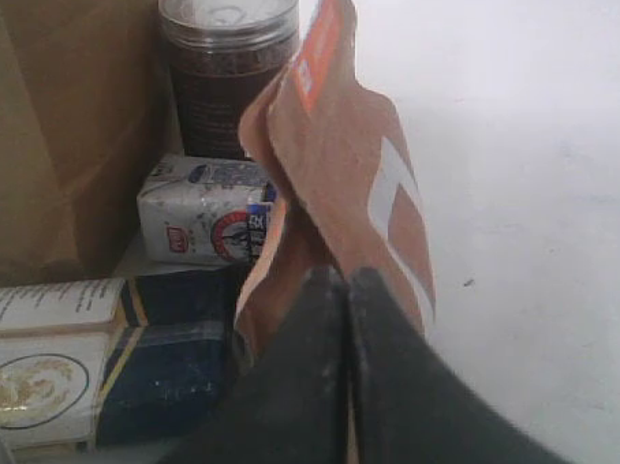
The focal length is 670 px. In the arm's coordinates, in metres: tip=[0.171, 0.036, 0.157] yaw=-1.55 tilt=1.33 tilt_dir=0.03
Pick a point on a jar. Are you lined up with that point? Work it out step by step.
Jar: at (228, 26)
Going straight down, the gripper lands: below the picture
Error right in the picture ≈ -0.053 m
Error up in the picture ≈ 0.238 m
Picture right, in the arm's axes = (cos(yaw), sin(yaw)) = (cos(-1.55), sin(-1.55)) = (0.021, -1.000)
Picture up, in the arm's axes = (-sin(yaw), cos(yaw)) = (1.000, 0.021)
Move = error right × picture right + error up × picture up = -0.053 × (0.021, -1.000) + 0.238 × (1.000, 0.021) = (0.237, 0.058) m
New position = tip + move = (0.171, 0.036) + (0.237, 0.058) = (0.408, 0.094) m
Length of the move = √(0.237² + 0.058²) = 0.244 m
Lined up (within 0.02 m)? 0.244 ≥ 0.02, so no
